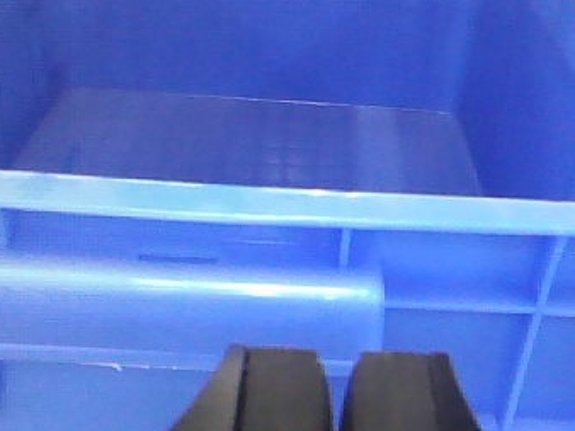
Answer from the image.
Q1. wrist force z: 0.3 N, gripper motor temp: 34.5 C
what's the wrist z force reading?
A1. The wrist z force reads 0.3 N.

Q2. Could you estimate how far point (198, 217) is from the camera?
A2. 0.200 meters

Q3. Say how far point (50, 336) is from the empty blue crate located at (262, 126).
A3. 0.394 meters

Q4. Quick one: point (50, 336) nearer the lens than point (239, 53)? Reply YES or NO.
A4. YES

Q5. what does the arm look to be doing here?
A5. Probably approaching a plastic bin

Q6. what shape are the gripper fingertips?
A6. They're blocky, with flat, squared-off ends.

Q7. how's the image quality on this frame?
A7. Soft and a bit grainy

Q8. Between the empty blue crate located at (262, 126) and point (572, 261), which is further from where the shot was taken?
A8. the empty blue crate located at (262, 126)

